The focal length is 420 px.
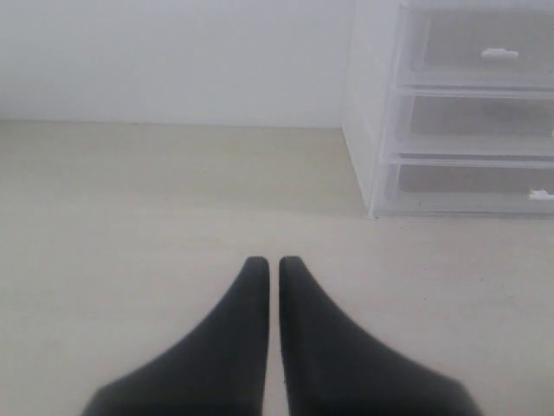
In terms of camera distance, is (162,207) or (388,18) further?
(162,207)

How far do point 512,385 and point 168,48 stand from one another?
0.57 meters

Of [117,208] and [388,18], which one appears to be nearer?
[388,18]

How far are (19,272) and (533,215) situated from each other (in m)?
0.53

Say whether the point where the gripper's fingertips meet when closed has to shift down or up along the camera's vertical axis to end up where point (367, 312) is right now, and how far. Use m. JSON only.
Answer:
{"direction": "down", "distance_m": 0.072}

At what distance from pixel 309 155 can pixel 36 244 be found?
1.159 feet

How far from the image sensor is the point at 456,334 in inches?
13.42

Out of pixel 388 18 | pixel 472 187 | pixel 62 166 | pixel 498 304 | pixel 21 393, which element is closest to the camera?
pixel 21 393

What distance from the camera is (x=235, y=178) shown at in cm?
55.1

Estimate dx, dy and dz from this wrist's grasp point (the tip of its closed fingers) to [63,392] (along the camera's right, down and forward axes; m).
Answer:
(-0.147, 0.107, 0.175)

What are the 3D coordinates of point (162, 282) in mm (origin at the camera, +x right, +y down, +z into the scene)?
(-102, 84, 387)

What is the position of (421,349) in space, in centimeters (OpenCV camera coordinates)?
(11.2, 12.2, 32.8)

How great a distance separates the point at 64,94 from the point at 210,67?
23.8 centimetres

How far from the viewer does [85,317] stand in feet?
1.16

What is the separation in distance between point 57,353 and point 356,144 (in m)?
0.40

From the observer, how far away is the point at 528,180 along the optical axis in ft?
1.50

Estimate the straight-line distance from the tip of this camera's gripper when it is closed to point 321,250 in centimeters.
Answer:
31.3

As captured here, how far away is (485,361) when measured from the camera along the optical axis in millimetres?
320

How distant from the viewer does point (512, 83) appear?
1.314 feet

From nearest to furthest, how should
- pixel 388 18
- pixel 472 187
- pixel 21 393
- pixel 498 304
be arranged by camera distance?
pixel 21 393, pixel 498 304, pixel 388 18, pixel 472 187

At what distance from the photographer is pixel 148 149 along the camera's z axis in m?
0.62

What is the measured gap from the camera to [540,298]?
0.38m

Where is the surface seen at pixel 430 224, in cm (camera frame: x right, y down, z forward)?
(17.0, 3.9, 46.9)

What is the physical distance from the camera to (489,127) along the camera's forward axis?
43.1 cm

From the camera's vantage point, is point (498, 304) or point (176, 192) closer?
point (498, 304)

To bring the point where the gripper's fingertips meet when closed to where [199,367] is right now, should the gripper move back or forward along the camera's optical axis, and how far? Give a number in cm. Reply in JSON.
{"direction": "back", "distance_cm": 5.8}

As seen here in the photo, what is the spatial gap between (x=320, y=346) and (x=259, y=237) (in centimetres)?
37.8
